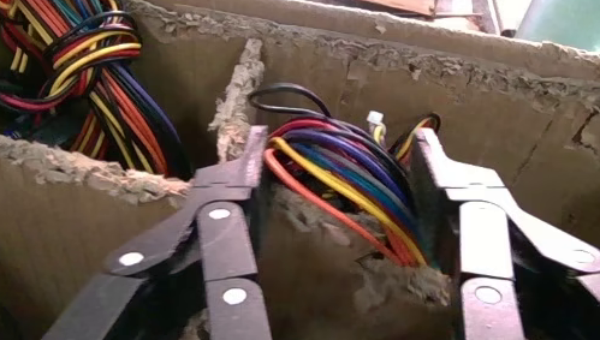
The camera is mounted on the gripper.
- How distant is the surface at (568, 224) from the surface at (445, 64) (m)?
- My estimate is 0.104 m.
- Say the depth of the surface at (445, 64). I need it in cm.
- Maybe 19.9 cm.
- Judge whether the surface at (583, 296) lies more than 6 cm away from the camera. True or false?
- true
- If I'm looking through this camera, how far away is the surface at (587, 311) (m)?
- Estimated at 0.085 m.
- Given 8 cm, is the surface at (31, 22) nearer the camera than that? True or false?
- false
